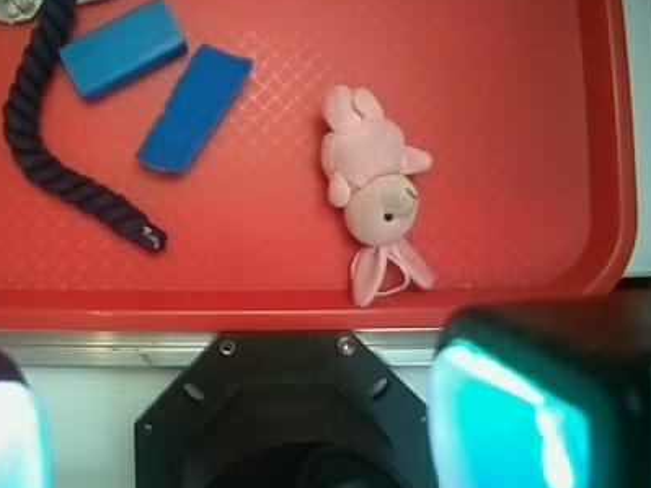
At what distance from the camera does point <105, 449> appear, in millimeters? It's 276 mm away.
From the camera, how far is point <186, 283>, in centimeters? Close to 27.7 cm.
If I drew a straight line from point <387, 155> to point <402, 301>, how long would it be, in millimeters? They're about 74 mm apart.
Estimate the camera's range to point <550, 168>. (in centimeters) The camera is 31.1 cm from point <550, 168>.
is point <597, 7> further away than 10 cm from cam Yes
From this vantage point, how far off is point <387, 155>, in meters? Its depth is about 0.275 m.
